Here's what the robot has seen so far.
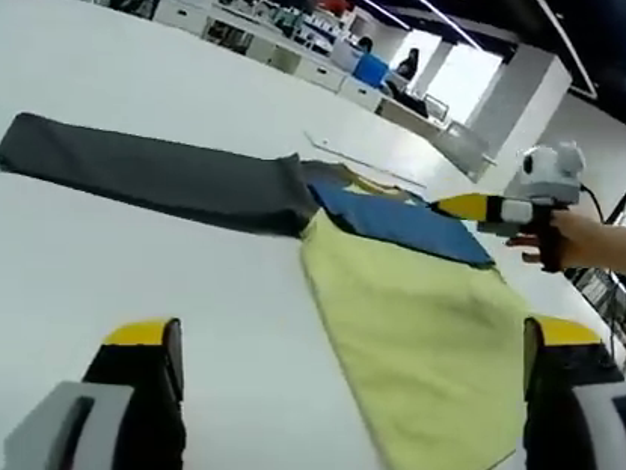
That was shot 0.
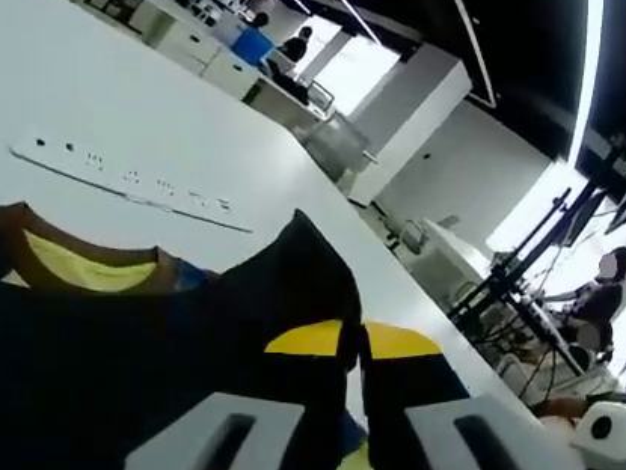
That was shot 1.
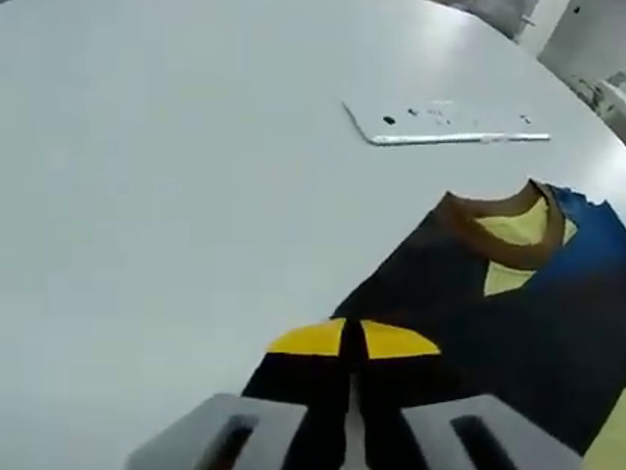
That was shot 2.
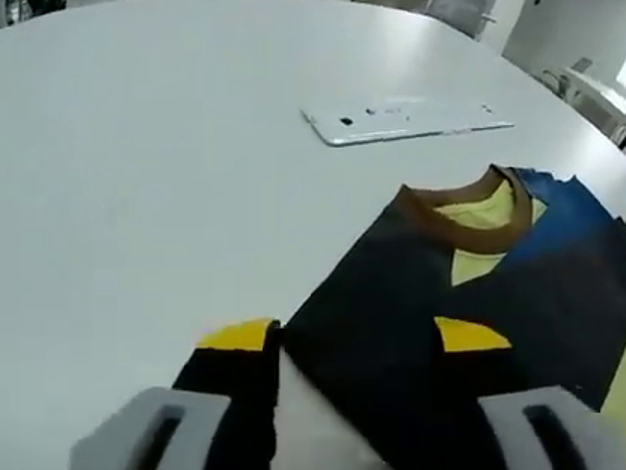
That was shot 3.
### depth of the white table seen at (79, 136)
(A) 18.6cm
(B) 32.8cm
A

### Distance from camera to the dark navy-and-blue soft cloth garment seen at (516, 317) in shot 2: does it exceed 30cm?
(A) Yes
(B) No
B

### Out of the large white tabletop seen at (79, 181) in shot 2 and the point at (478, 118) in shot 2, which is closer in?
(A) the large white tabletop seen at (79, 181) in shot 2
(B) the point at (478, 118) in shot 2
A

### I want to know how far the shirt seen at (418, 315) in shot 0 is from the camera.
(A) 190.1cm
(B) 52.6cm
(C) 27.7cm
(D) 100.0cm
C

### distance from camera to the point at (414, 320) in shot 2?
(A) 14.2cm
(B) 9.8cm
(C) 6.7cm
A

